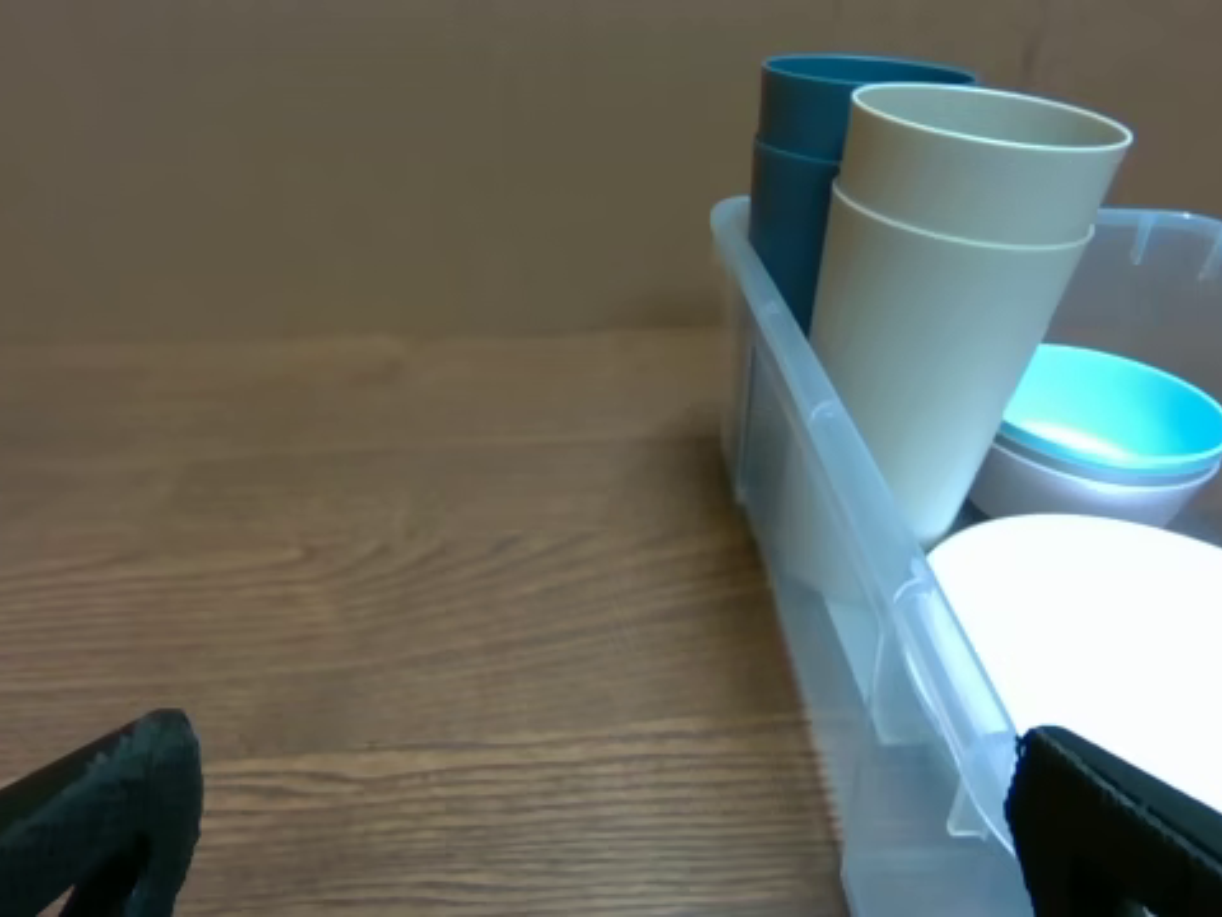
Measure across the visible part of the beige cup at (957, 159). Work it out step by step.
True span ≈ 8.2 cm
Opposite edges: (848, 141), (1109, 186)
Apparent span = √((1109 − 848)² + (186 − 141)²) = 265 px
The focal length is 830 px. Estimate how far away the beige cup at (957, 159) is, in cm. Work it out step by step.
Depth = focal length × true span / apparent span = 830 × 8.2 / 265 = 25.7 cm
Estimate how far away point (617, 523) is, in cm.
41.9
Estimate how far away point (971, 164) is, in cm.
25.1
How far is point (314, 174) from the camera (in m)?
0.543
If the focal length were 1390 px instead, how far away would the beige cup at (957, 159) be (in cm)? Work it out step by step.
Depth = focal length × true span / apparent span = 1390 × 8.2 / 265 = 43.0 cm
